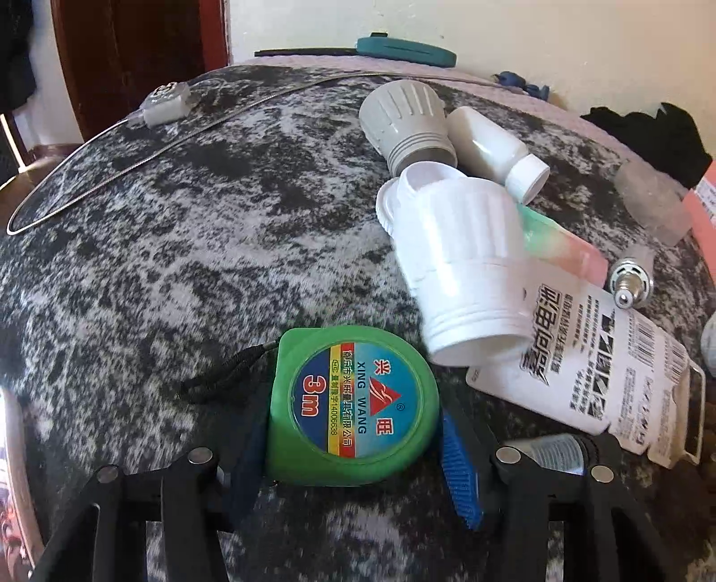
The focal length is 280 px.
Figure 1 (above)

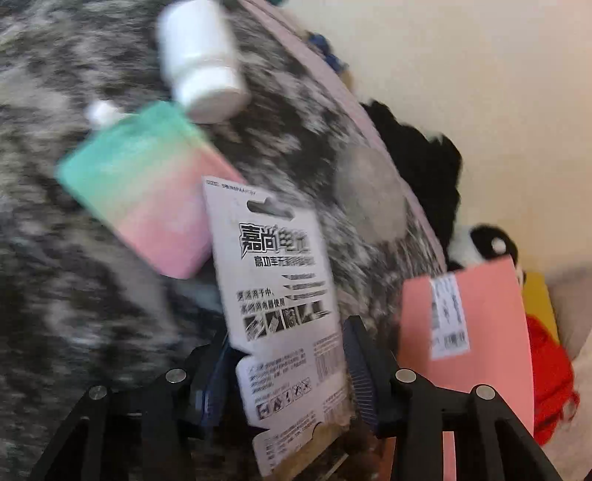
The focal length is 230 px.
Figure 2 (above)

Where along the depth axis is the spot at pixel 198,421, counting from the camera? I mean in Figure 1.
9.7 centimeters

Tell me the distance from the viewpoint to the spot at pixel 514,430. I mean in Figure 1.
10.3 centimeters

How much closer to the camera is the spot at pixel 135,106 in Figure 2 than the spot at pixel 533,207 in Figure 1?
8.2 centimeters

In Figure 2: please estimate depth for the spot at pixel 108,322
6.8 centimeters

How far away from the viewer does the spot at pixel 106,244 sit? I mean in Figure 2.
7.5 centimeters

